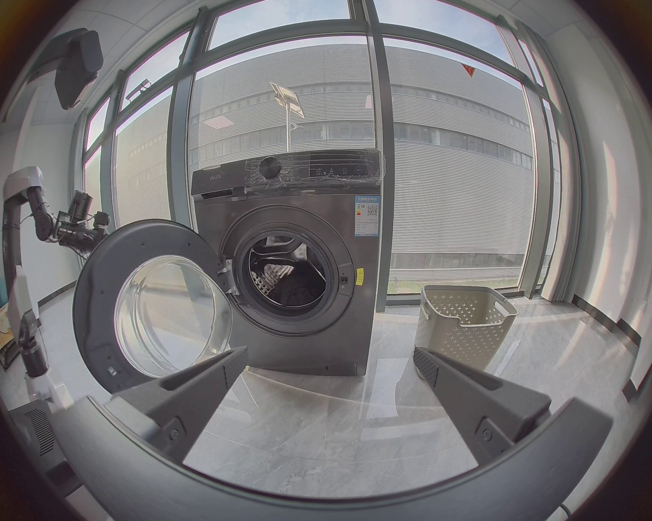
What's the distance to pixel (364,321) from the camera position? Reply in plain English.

The camera is 55.2 cm from pixel (364,321).

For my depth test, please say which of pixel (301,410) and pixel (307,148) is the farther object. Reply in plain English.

I think pixel (307,148).

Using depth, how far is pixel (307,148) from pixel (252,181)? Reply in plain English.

It's about 71.4 cm.

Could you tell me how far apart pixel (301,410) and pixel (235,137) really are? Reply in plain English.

Best guess: 153.5 cm.

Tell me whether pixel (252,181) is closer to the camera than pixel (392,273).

yes

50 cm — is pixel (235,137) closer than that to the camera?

no

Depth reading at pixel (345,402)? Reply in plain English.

Estimated at 54.5 cm.

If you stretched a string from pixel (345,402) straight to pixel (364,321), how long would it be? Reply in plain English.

33.8 cm or so.

